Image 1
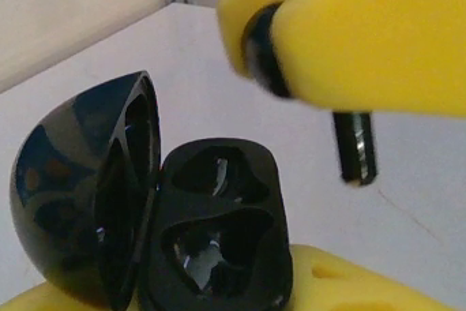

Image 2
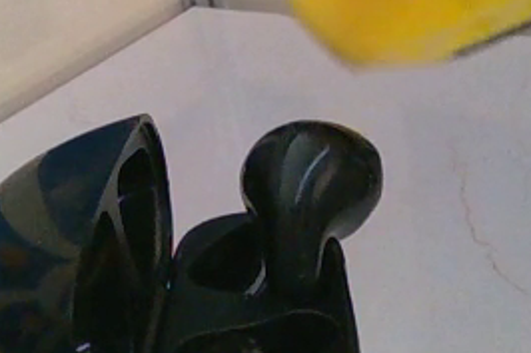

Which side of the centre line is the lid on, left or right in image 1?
left
